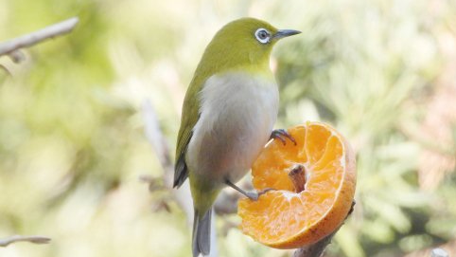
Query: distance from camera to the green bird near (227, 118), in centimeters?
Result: ~58.2 centimeters
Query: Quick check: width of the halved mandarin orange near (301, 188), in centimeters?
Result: ~5.2 centimeters
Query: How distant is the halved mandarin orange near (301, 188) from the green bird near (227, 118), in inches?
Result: ~2.9 inches
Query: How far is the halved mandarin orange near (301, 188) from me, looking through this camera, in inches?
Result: ~20.6 inches
